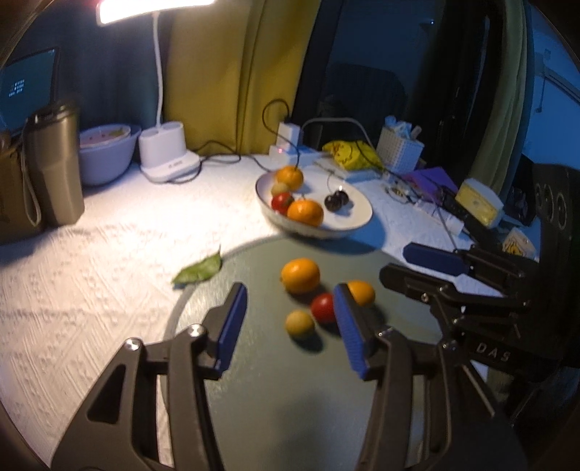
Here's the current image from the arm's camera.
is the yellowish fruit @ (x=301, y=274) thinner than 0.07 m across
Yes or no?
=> yes
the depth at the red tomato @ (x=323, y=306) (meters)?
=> 0.178 m
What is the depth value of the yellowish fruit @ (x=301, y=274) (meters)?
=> 0.195 m
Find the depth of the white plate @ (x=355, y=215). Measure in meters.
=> 0.330 m
